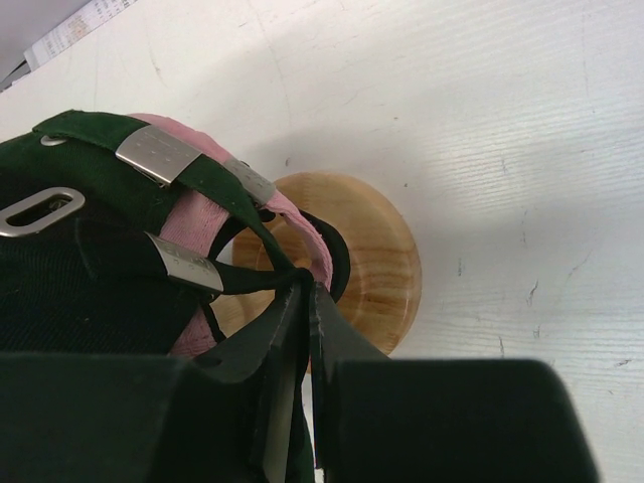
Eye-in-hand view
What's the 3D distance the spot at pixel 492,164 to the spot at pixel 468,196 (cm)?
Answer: 2.4cm
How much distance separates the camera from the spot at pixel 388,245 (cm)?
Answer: 25.8cm
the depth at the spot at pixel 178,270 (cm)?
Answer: 11.0cm
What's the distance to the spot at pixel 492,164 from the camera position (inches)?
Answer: 9.4in
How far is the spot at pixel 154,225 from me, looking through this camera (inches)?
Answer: 4.8in
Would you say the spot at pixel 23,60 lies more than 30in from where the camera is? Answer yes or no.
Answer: no
